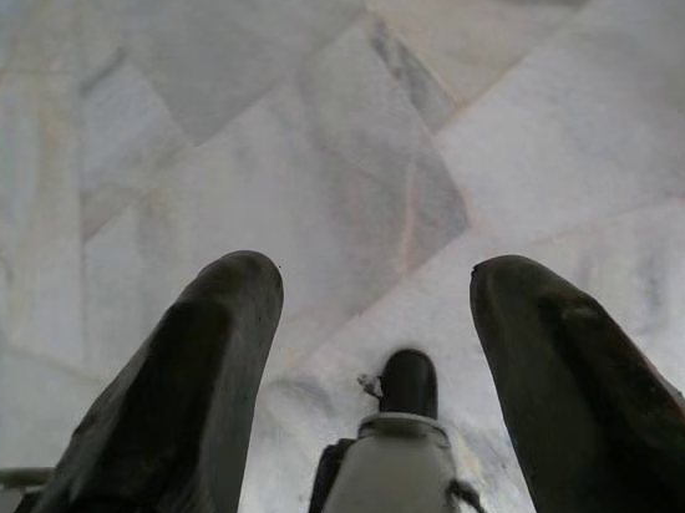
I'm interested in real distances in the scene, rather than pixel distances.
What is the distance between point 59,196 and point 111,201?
9.2 cm

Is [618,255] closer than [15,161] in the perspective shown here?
Yes

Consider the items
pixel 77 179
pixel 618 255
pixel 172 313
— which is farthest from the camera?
pixel 77 179

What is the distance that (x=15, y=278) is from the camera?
779mm

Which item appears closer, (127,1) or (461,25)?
(461,25)

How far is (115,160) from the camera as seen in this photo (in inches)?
30.24

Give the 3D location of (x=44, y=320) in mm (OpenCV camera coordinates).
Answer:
(-441, 94, 764)

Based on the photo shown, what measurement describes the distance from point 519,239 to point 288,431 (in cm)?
39.4

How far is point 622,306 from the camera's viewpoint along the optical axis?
621mm

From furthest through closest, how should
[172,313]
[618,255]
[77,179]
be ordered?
1. [77,179]
2. [618,255]
3. [172,313]

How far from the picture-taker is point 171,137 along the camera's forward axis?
75.2 cm

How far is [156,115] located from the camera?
764 millimetres

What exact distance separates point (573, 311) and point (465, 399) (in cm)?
61.2

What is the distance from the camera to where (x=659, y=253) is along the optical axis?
24.33 inches

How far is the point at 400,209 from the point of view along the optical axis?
676 millimetres

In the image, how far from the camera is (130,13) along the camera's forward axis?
2.656 feet

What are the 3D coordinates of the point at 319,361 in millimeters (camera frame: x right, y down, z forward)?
(-31, 139, 679)

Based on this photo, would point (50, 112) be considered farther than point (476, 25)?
Yes

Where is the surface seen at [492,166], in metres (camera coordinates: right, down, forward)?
(0.198, -0.120, 0.661)

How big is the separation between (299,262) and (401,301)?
148 millimetres

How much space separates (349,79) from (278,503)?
583 mm

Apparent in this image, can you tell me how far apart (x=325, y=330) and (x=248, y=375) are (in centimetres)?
60.5

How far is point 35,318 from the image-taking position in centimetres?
76.7
